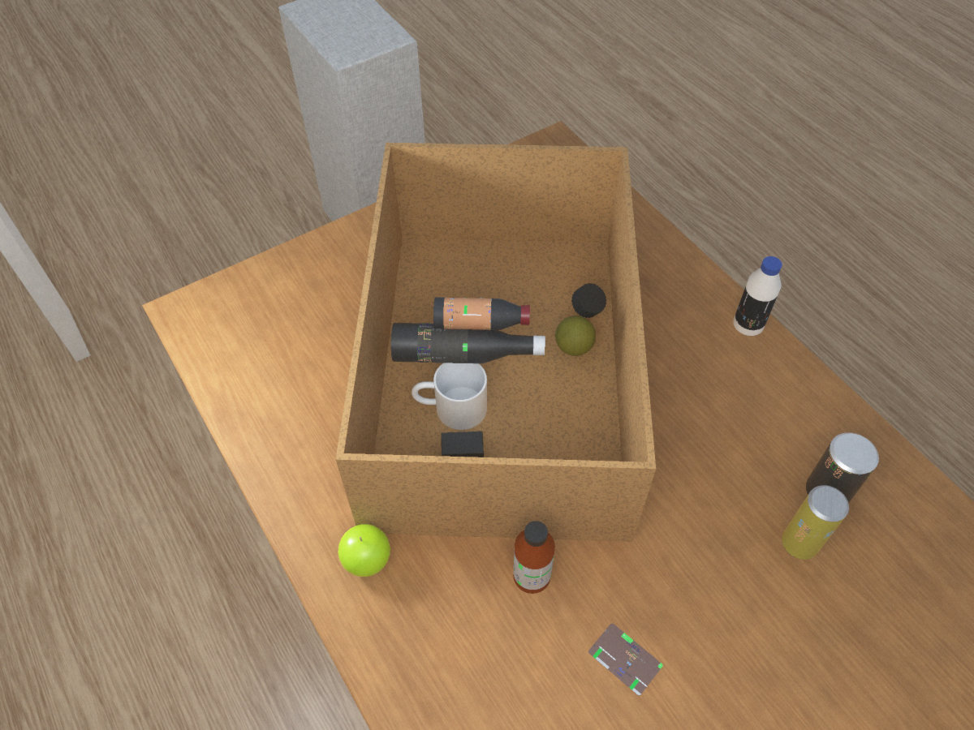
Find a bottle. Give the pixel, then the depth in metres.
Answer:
[533, 558], 1.106 metres

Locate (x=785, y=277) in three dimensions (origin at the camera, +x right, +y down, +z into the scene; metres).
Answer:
(0.923, -0.270, 2.642)

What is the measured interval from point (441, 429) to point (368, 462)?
285 millimetres

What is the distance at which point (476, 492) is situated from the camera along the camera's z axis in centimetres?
113.1

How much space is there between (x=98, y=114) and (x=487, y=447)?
2.512 m

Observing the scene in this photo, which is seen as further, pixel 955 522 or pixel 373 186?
pixel 373 186

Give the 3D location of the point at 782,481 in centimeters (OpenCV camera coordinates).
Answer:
(44.7, 17.7, 129.5)

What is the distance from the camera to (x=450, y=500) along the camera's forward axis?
115.1 centimetres

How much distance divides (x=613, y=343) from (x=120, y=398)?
5.156 feet

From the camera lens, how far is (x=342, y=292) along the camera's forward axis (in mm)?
1518

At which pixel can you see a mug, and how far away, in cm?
(457, 388), 138.9 cm

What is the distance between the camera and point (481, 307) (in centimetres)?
125.5

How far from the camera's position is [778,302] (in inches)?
101.74

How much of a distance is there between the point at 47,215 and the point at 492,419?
7.045 feet

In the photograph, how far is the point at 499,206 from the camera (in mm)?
1515

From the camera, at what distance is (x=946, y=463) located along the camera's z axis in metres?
2.262

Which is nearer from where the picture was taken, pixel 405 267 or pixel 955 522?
pixel 955 522

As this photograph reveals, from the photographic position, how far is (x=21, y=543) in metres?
2.147

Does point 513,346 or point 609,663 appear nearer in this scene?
point 609,663
